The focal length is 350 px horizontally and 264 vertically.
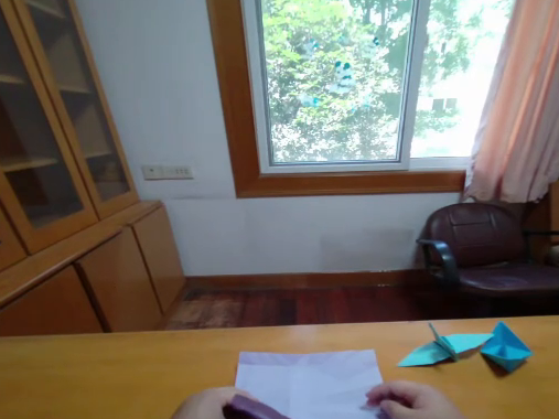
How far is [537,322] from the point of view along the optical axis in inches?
23.52

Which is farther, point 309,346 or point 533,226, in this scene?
point 533,226

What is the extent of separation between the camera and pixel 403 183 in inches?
68.17

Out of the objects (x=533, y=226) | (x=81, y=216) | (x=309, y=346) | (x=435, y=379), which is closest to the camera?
(x=435, y=379)

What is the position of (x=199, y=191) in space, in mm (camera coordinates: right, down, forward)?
(-406, -116, 1857)

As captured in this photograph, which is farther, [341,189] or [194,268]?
[194,268]

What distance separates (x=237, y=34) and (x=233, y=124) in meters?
0.434

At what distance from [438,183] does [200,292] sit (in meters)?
1.492

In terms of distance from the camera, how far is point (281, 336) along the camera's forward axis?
54.9cm

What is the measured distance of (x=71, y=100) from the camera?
5.236 feet

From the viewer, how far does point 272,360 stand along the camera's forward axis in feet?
1.596

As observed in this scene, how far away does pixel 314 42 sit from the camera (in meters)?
5.560

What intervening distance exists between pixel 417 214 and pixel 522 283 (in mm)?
750

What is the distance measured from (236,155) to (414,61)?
0.950 m

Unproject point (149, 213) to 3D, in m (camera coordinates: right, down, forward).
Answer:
(-0.600, 0.032, 1.668)

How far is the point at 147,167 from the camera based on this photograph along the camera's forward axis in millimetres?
1790

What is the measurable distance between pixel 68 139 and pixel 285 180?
2.932ft

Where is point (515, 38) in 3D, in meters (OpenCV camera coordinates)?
(0.920, -0.877, 1.419)

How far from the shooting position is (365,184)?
69.04 inches

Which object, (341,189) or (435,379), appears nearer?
(435,379)

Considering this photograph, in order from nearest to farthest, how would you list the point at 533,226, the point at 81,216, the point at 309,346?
the point at 309,346 < the point at 81,216 < the point at 533,226

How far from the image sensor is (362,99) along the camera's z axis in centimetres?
619.2

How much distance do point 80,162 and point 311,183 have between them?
0.983 meters
